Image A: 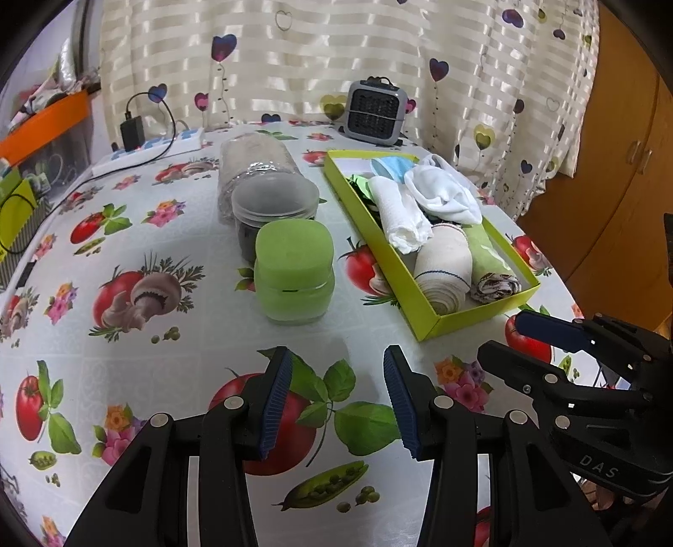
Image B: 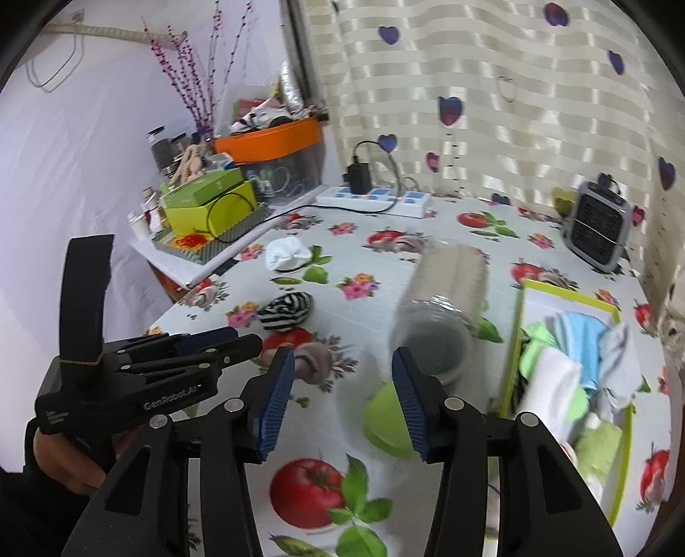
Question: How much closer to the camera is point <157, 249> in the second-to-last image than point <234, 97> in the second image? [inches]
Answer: 12.3 inches.

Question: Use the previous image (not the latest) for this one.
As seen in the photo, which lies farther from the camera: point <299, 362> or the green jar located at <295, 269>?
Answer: Point <299, 362>.

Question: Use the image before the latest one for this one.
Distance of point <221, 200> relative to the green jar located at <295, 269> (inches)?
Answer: Approximately 5.3 inches.

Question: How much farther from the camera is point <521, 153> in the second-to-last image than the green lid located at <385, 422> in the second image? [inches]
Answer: 19.1 inches.

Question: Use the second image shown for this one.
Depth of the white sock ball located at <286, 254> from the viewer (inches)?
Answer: Approximately 14.9 inches.

